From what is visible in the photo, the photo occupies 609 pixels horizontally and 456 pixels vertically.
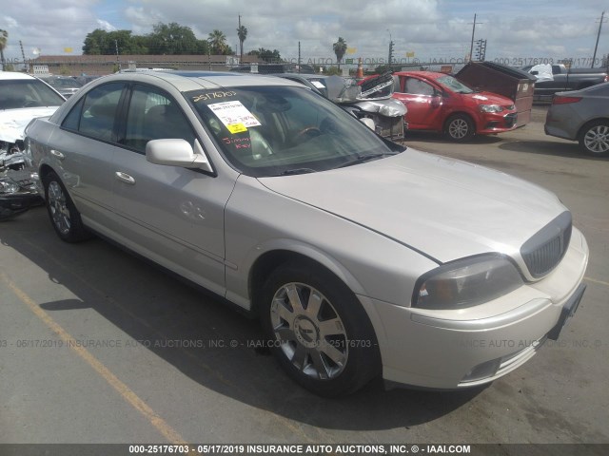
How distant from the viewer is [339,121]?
146 inches

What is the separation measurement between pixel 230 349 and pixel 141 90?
199 cm

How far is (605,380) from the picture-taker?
9.14 feet

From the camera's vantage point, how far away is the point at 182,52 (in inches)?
3088

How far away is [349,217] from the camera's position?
7.73 ft

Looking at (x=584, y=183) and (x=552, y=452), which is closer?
(x=552, y=452)

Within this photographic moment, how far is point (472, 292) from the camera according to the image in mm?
2117

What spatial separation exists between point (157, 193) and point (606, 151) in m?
9.20

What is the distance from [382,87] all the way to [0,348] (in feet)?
29.6

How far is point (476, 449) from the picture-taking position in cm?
229

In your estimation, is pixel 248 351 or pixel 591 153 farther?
pixel 591 153

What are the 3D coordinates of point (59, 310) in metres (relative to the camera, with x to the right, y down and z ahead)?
(-1.80, 0.60, 3.54)

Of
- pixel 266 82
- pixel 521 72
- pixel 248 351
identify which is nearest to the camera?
pixel 248 351

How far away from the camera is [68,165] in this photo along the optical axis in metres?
4.17

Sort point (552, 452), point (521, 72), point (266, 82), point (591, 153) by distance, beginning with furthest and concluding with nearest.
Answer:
point (521, 72)
point (591, 153)
point (266, 82)
point (552, 452)

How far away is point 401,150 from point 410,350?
74.7 inches

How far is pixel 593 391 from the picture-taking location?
269 cm

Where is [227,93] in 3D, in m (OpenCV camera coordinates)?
(-0.52, -0.92, 3.29)

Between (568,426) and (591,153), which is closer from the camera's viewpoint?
(568,426)

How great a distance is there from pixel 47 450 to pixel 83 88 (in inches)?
128

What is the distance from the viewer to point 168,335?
3.21 metres

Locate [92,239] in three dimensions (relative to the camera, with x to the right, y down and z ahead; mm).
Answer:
(-2108, 118, 4805)

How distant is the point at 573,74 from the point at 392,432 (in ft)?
67.3
